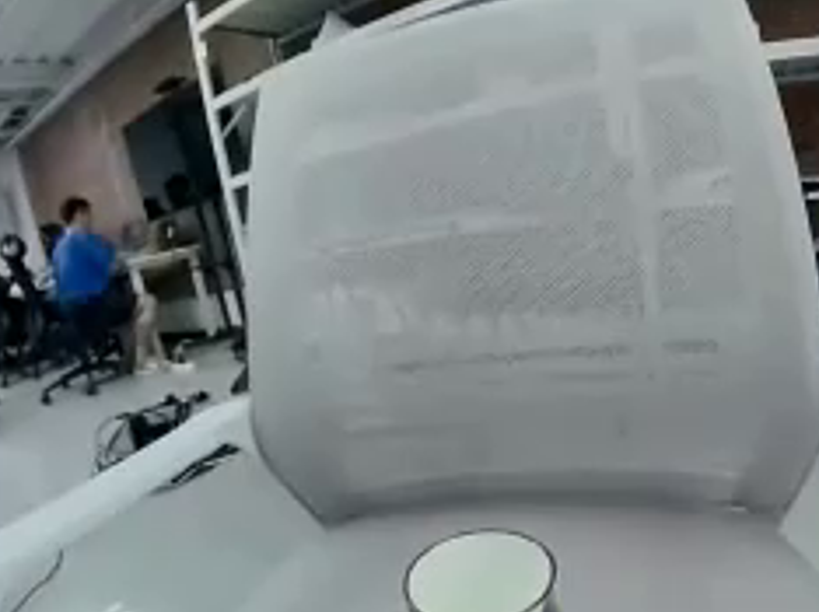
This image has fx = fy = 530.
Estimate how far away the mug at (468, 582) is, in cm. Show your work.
Real span ≈ 7.3 cm
Edges: (404, 582), (554, 582)
Span in the image = 554 - 404 = 150 px
Depth = focal length × real span / span in the image = 530 × 7.3 / 150 = 25.8 cm
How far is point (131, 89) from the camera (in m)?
3.643
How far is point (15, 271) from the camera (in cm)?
286.6
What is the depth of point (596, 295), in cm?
37.6
